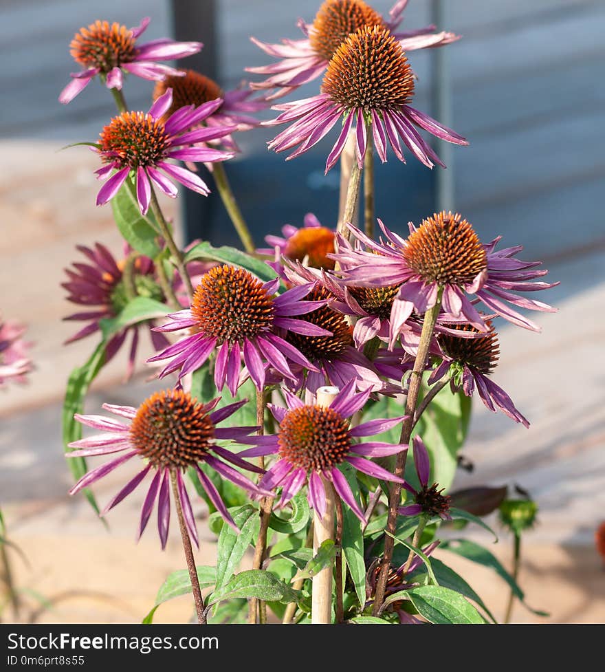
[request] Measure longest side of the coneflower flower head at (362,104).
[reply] My estimate is 3.5 inches.
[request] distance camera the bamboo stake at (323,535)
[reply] Approximately 24.7 inches.
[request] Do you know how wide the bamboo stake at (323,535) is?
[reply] My estimate is 0.4 inches.
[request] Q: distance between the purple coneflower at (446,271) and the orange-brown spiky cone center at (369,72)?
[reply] Best guess: 4.6 inches.
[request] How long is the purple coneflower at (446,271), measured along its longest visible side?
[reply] It measures roughly 3.5 inches.
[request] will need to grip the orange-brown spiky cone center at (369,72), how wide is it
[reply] Something like 1.5 inches.
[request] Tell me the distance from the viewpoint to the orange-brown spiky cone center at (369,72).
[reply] 26.4 inches, roughly.
